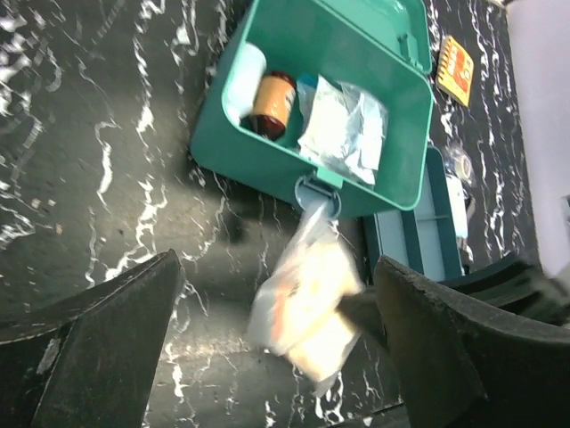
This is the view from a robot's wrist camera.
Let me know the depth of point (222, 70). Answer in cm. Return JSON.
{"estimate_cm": 32.3}
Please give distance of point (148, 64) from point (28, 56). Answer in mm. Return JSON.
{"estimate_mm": 104}
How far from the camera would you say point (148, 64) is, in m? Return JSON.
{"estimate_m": 0.362}
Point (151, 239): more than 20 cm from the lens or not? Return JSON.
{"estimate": true}
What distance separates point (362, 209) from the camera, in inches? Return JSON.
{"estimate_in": 14.2}
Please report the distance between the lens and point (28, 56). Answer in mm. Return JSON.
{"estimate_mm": 312}
